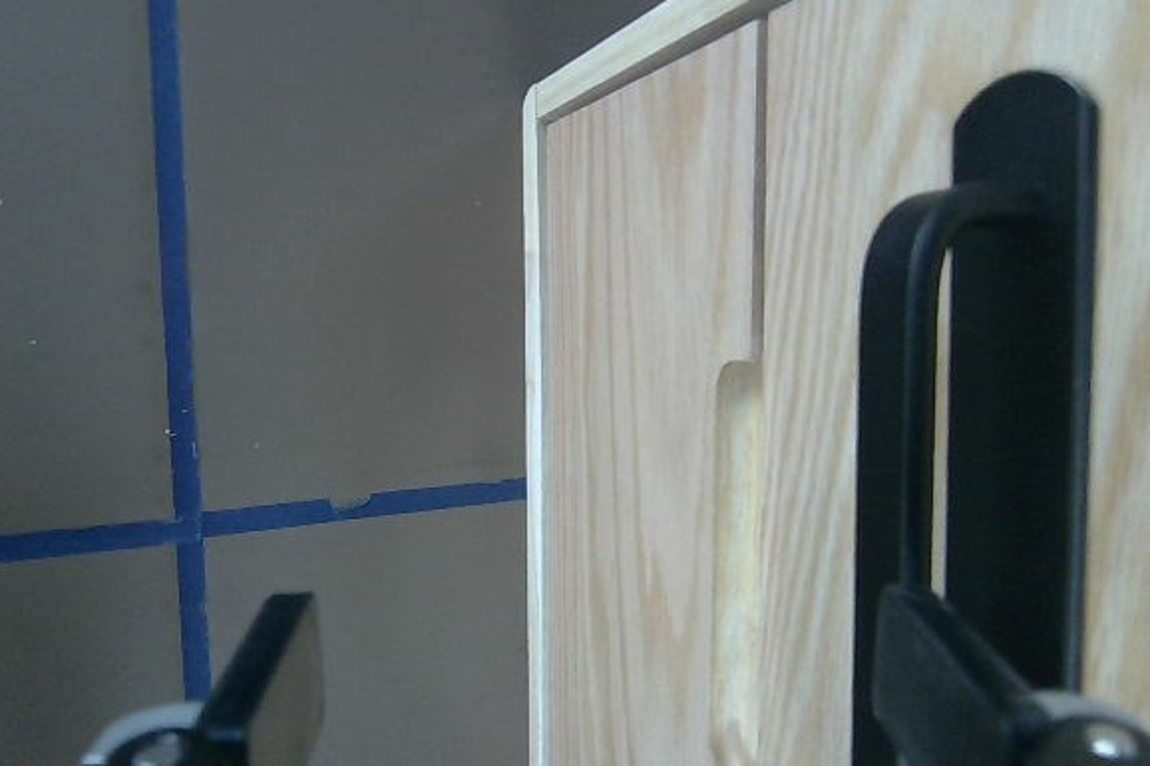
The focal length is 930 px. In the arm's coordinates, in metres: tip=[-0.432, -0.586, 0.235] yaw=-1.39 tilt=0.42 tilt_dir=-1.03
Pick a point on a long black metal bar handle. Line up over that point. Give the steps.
Long black metal bar handle: pixel (918, 233)
Spot straight below the gripper: (352, 464)
Offset right in the picture ≈ 0.049 m
Offset up in the picture ≈ 0.064 m
Picture right, in the arm's axes = (cos(yaw), sin(yaw)) = (cos(-1.39), sin(-1.39)) = (0.180, -0.984)
Picture up, in the arm's axes = (-sin(yaw), cos(yaw)) = (0.984, 0.180)
Move = offset right × picture right + offset up × picture up = 0.049 × (0.180, -0.984) + 0.064 × (0.984, 0.180) = (0.072, -0.037) m
New position = tip + move = (-0.432, -0.586) + (0.072, -0.037) = (-0.360, -0.623) m
Length of the move = √(0.072² + (-0.037)²) = 0.081 m
Lined up before moving (within 0.02 m)? 0.081 ≥ 0.02, so no
